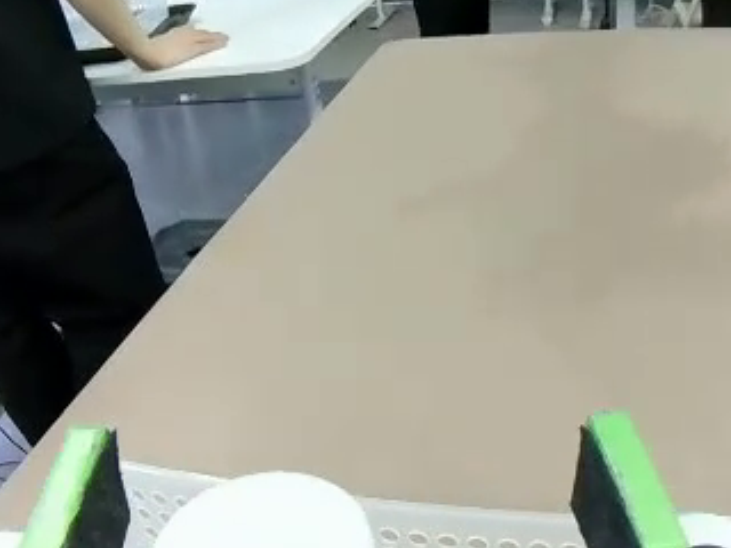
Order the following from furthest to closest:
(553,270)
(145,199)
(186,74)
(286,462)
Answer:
(145,199)
(186,74)
(553,270)
(286,462)

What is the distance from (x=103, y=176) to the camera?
1.249 metres

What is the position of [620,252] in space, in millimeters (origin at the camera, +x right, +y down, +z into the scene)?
(187, -14, 590)

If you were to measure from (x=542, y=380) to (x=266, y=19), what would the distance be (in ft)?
3.699

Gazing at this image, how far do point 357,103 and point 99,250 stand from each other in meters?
0.549

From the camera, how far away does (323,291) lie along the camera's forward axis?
60.3 centimetres

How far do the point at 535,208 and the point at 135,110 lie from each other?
12.539ft

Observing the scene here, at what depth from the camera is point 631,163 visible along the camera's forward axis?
0.712 metres

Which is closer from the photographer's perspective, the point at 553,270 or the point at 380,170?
the point at 553,270

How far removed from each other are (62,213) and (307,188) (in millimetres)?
625

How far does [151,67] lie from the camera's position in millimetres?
1240

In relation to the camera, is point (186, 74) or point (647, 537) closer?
point (647, 537)

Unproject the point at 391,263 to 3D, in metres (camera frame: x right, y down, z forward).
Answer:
(0.020, -0.008, 0.623)

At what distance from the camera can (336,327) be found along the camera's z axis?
56.2cm

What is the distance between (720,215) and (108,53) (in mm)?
1089

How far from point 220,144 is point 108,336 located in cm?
231.0

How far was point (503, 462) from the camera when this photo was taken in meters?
0.428

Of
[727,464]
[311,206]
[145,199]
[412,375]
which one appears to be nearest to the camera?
[727,464]

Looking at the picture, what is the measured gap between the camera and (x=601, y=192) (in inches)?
26.40

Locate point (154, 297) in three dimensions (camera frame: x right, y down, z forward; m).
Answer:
(-0.358, 0.043, 1.373)

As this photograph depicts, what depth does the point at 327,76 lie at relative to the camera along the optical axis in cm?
401.6

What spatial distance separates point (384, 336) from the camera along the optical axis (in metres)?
0.544

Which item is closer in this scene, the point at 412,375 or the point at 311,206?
the point at 412,375
